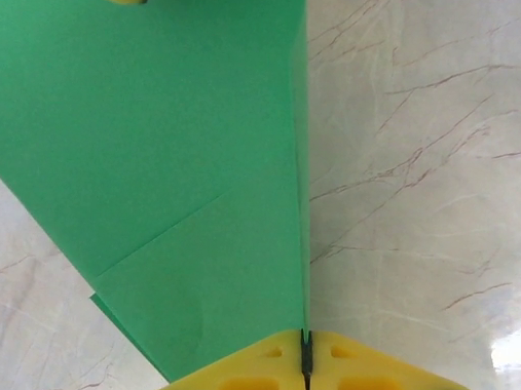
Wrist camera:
Query: Please say distance from gripper finger tip until the green paper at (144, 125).
Result: 8.4 cm
